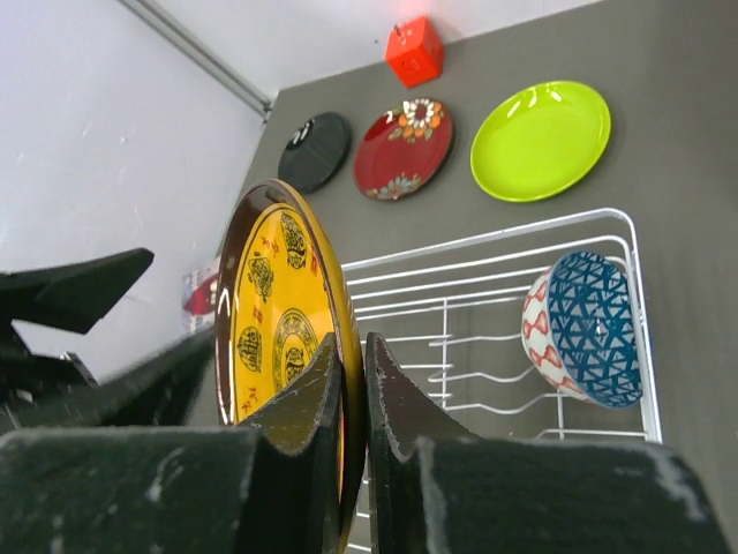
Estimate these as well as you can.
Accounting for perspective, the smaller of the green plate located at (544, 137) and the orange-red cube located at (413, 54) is the orange-red cube.
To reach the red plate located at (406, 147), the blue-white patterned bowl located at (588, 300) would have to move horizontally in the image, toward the left.
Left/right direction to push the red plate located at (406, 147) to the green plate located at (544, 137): right.
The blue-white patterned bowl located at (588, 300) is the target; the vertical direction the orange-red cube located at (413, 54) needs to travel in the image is down.
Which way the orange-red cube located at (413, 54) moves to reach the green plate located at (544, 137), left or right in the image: right.
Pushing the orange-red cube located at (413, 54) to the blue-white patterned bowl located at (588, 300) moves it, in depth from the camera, closer
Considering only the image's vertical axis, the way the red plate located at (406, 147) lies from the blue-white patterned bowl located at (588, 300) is up.
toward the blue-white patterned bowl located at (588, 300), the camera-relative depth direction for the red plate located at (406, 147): closer
